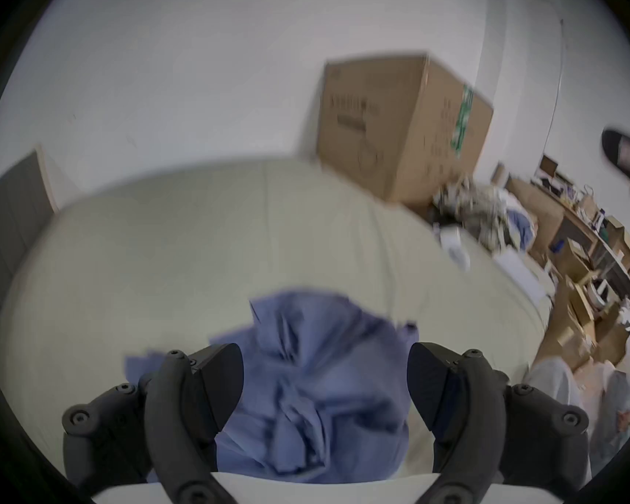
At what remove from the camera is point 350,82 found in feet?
2.135

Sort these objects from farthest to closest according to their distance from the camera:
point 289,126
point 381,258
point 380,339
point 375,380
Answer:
point 289,126 → point 381,258 → point 380,339 → point 375,380

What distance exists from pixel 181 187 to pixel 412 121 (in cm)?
79.8

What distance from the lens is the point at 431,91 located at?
0.424 m

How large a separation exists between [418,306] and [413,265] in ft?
0.388

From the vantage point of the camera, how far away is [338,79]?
2.330ft

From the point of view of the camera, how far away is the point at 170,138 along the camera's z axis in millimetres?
698

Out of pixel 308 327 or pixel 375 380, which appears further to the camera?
pixel 308 327

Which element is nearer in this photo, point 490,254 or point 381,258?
point 381,258

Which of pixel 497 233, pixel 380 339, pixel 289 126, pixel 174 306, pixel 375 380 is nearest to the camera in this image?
pixel 375 380

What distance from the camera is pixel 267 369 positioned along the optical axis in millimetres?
242

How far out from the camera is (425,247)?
49.8 cm

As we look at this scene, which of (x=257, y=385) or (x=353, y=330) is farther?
(x=353, y=330)

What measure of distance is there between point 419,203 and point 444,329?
1.789 ft

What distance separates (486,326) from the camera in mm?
311

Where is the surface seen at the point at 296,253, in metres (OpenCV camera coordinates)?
(-0.039, 0.003, 0.433)

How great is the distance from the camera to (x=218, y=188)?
649mm

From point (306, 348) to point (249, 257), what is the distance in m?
0.225

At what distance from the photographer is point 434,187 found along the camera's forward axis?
0.690 m

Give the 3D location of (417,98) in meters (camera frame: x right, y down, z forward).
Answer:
(0.280, -0.431, 0.432)

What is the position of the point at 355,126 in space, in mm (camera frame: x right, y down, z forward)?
(151, -491, 707)

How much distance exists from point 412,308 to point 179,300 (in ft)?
1.358

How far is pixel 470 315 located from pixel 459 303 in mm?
36
